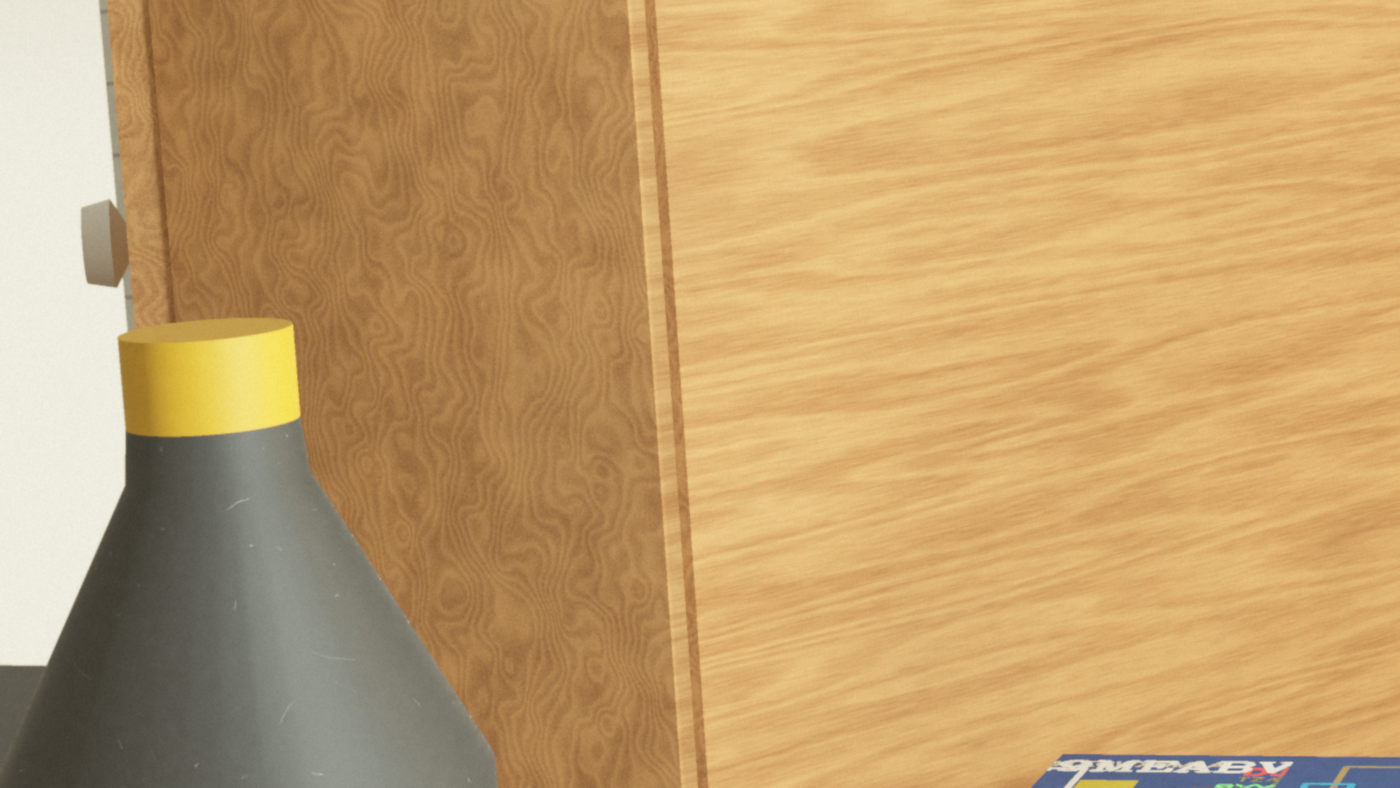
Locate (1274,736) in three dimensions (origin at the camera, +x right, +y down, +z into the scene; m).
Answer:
(0.146, 0.087, 1.061)

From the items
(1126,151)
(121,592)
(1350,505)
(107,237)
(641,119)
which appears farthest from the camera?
(107,237)

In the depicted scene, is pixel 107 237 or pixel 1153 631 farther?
pixel 107 237

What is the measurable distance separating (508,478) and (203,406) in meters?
0.258

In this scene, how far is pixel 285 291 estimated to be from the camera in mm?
1007

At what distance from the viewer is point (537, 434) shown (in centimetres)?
94.5

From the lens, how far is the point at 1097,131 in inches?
39.43

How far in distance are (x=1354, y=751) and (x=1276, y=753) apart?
32 millimetres

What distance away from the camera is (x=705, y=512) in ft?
3.023

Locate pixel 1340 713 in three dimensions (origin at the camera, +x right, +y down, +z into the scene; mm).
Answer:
(166, 83, 1079)

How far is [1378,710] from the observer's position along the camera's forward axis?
3.574 ft

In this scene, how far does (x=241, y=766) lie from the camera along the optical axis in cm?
68.6

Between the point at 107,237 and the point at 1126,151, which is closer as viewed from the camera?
the point at 1126,151

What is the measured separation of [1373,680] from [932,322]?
194mm

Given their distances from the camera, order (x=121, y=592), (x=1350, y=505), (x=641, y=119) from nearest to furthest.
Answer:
(x=121, y=592) → (x=641, y=119) → (x=1350, y=505)

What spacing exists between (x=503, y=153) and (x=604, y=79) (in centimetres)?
4.0

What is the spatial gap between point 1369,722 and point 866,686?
188mm

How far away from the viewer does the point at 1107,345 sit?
3.309 ft

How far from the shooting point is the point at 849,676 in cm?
95.5

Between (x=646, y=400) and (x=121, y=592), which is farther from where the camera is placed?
(x=646, y=400)

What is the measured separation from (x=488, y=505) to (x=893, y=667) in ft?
0.331

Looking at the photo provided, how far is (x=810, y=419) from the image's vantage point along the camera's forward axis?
3.090ft

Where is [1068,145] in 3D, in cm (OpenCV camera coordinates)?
(8.8, -5.9, 99.5)
